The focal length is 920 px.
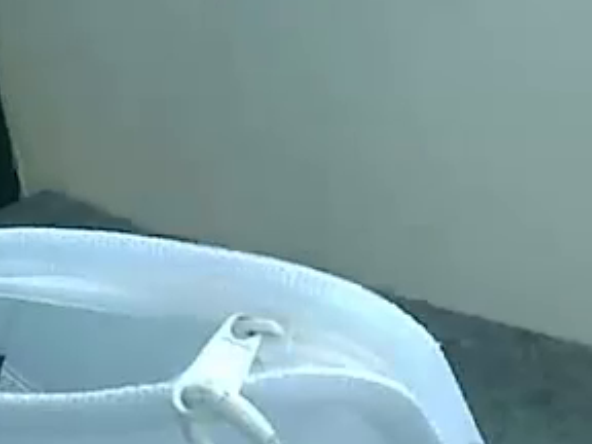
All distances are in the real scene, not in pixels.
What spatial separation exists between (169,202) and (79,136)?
8.8 cm

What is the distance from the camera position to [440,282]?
1.800ft

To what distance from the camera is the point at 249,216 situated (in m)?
0.628

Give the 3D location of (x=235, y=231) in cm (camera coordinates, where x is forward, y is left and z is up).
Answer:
(64.4, 4.2, -0.7)

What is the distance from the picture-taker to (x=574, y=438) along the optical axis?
1.409 feet

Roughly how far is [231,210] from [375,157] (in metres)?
0.134

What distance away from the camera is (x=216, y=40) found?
578 mm

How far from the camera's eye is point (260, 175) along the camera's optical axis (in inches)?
23.81

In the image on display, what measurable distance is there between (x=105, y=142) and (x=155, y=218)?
0.210 ft

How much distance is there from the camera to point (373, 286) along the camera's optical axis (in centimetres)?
58.3

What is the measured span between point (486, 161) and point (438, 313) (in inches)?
4.17

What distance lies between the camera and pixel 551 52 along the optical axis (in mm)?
448

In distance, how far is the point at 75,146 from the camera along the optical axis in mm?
708

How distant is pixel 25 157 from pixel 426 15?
1.284 ft

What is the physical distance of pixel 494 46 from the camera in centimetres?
46.5

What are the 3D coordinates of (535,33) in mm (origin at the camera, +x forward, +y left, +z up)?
(449, -115, 90)

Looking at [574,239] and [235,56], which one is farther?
[235,56]

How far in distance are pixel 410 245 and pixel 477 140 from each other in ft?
0.284

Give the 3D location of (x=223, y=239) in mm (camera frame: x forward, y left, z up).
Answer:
(655, 51, -12)
